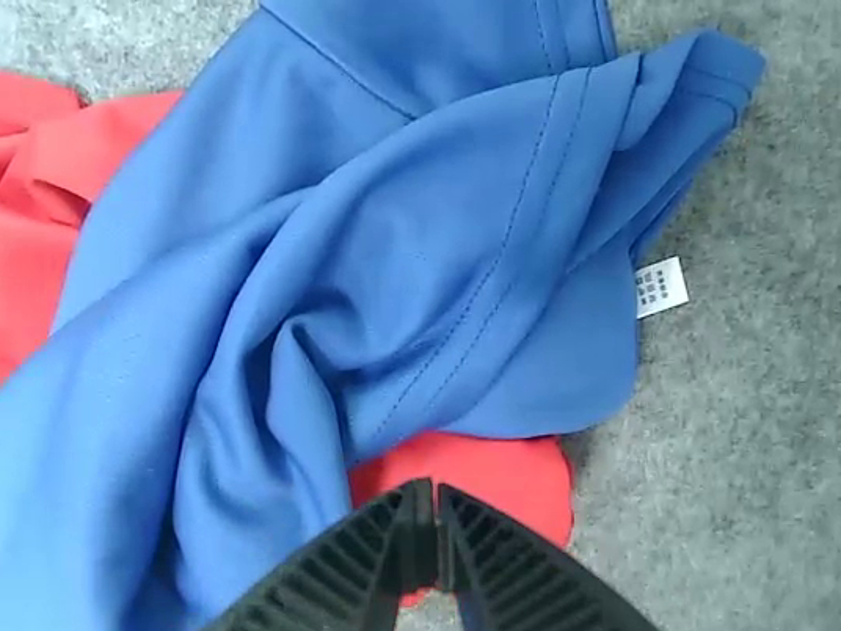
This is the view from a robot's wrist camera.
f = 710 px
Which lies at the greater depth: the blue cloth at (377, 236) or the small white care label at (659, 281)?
small white care label
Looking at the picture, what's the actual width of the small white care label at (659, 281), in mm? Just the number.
13
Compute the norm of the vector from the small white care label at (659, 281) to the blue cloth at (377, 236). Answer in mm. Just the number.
84
